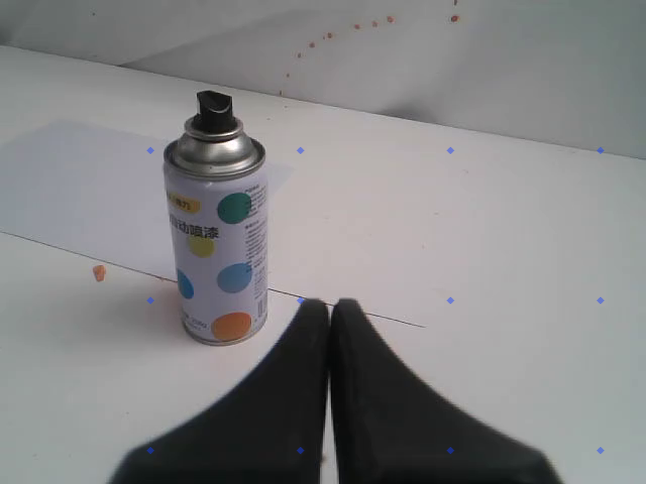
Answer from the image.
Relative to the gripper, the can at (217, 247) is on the left.
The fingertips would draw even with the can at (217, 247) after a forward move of 17 cm.
